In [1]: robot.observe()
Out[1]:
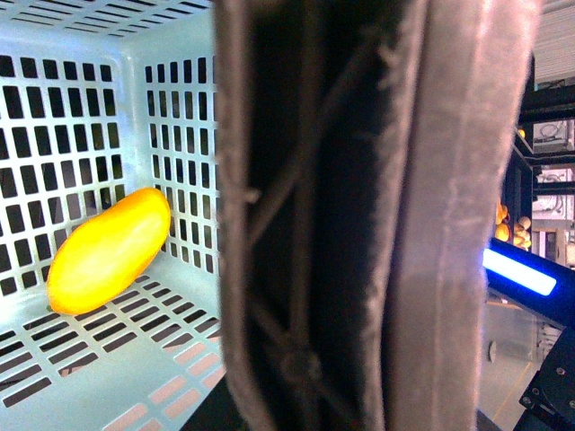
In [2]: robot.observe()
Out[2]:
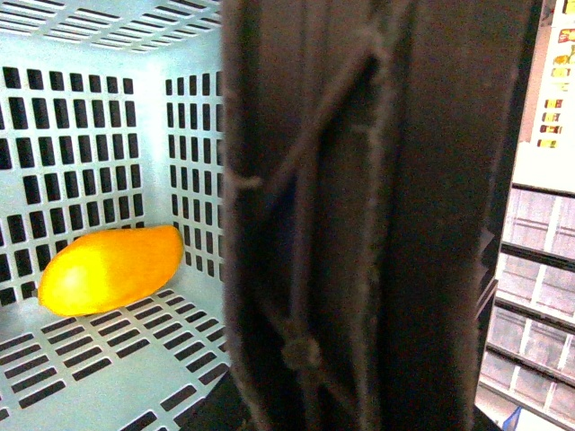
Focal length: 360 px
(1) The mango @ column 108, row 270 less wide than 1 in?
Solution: no
